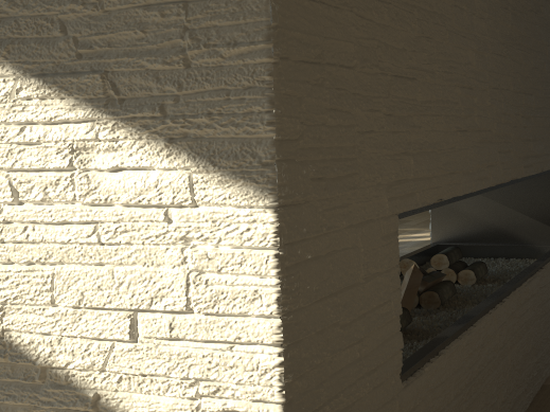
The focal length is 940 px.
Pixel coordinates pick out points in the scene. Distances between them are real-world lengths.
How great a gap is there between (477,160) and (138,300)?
149 centimetres

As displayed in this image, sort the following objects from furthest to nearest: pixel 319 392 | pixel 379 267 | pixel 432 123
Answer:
pixel 432 123
pixel 379 267
pixel 319 392

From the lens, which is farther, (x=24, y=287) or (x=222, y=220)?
(x=24, y=287)

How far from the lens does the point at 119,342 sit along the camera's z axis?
182cm

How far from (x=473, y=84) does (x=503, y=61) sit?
49 cm

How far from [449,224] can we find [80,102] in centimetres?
328

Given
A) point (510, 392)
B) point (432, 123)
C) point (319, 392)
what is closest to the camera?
point (319, 392)

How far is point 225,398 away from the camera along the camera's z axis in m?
1.73

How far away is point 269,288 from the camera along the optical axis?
1.67 meters

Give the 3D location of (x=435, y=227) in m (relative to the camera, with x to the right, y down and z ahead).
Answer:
(0.83, 0.11, 4.85)

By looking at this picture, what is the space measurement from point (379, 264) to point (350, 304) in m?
0.20

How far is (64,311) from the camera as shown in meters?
1.87

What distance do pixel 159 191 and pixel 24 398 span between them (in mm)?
524

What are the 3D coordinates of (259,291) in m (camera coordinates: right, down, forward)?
(-0.03, 0.15, 1.68)

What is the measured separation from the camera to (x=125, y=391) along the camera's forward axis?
1.82m

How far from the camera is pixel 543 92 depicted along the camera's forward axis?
4016 millimetres

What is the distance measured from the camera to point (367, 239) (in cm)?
204

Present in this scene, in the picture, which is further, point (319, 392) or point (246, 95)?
point (319, 392)

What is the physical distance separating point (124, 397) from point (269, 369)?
319 mm

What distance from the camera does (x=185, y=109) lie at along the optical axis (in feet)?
5.61

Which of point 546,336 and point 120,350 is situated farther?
point 546,336

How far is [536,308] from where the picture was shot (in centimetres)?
382

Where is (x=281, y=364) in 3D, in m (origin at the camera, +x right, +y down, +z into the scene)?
(0.01, 0.28, 1.67)
